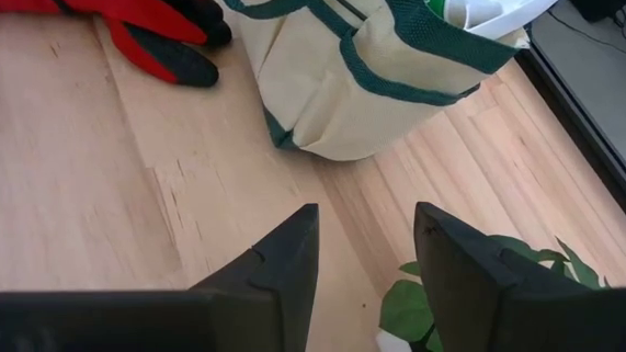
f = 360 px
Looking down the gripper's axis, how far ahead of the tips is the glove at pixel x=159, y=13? 17.2 cm.
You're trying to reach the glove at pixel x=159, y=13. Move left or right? Left.
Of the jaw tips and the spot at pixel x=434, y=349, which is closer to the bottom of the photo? The spot at pixel x=434, y=349.
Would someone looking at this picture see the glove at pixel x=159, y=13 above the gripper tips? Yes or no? Yes.
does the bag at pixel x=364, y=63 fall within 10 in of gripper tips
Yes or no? Yes.
